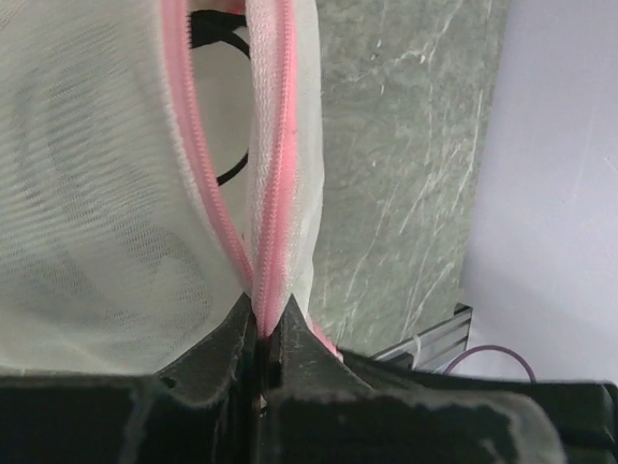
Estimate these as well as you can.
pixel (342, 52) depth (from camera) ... 376 millimetres.
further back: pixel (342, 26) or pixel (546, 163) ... Pixel (546, 163).
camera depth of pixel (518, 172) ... 659 millimetres.
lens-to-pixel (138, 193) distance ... 131 millimetres.
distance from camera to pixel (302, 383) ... 74 millimetres.
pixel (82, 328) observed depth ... 158 millimetres.
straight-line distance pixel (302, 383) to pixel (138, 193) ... 83 millimetres.
